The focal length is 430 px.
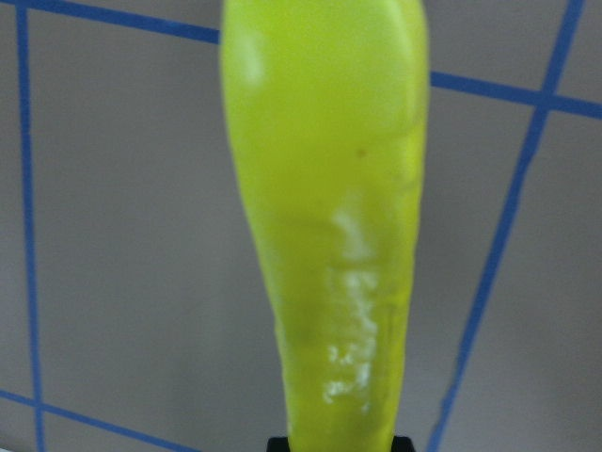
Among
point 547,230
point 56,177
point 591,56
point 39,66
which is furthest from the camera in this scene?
point 56,177

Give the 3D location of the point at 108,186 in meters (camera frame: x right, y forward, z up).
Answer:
(-0.174, 0.393, 0.034)

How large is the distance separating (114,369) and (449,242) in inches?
14.63

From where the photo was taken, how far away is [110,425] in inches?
19.69

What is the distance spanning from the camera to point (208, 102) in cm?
34.5

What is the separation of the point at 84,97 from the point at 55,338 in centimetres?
26.9

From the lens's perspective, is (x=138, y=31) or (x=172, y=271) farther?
(x=172, y=271)

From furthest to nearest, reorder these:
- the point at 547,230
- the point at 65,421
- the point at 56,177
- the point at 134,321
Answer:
1. the point at 65,421
2. the point at 134,321
3. the point at 56,177
4. the point at 547,230

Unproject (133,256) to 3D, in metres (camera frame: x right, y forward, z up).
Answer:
(-0.160, 0.412, -0.030)

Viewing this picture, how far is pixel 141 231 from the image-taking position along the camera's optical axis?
1.314 ft

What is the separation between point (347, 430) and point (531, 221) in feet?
0.722

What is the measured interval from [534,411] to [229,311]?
28.0 cm

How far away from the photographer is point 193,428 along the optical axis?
47.0cm

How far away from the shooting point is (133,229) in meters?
0.402

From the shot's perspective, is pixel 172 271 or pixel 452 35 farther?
pixel 172 271

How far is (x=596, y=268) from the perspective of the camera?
1.043 feet

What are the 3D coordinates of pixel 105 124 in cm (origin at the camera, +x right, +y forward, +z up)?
(-16.8, 37.3, 8.6)

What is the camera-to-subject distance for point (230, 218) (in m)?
0.375

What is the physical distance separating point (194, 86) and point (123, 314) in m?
0.242

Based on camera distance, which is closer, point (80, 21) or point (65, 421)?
point (80, 21)

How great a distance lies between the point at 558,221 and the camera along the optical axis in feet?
1.029

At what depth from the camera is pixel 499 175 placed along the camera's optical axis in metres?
0.312

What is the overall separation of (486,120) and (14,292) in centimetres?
48.9
